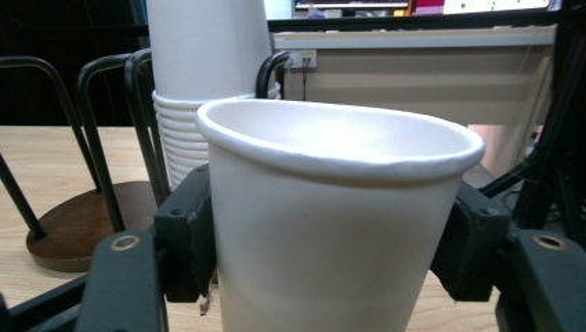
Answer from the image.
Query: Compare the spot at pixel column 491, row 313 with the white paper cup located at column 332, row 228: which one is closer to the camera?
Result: Pretty sure it's the white paper cup located at column 332, row 228.
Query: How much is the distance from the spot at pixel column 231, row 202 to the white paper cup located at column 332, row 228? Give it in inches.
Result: About 0.9in, straight-line.
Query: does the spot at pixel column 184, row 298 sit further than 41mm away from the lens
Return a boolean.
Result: True
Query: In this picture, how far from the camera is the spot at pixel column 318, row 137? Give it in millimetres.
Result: It's about 113mm away.
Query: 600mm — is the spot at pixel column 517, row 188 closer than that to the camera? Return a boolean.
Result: False
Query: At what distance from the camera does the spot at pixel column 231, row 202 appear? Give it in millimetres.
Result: Close to 65mm.
